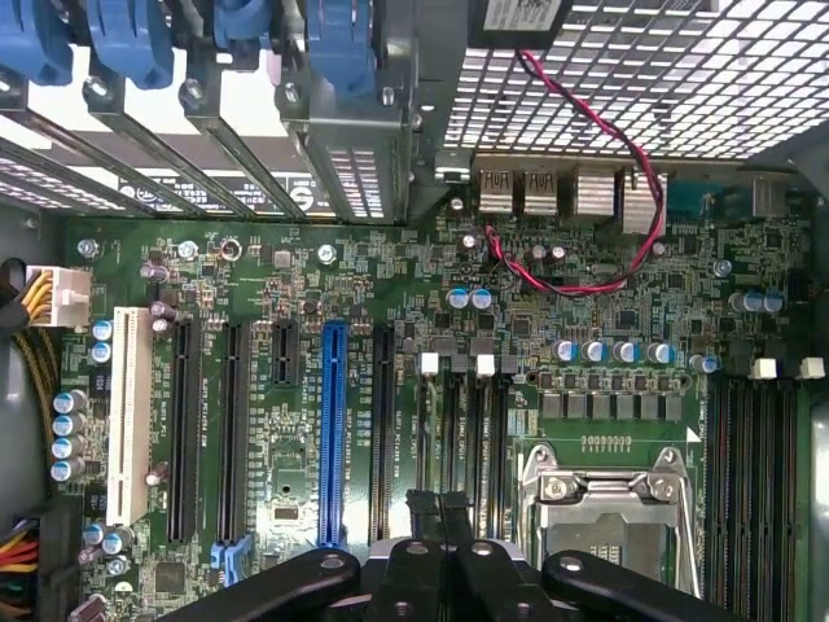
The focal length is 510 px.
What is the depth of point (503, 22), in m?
0.09
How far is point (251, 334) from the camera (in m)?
0.22
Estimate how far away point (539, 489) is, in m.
0.21
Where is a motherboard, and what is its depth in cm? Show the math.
Position in the image: (338, 368)
Edges: (86, 420), (732, 408)
Size in the image = sqrt((732 - 86)**2 + (420 - 408)**2) = 646 px
Real size ~ 27.6 cm
Distance = focal length * real size / size in the image = 510 * 27.6 / 646 = 21.8 cm
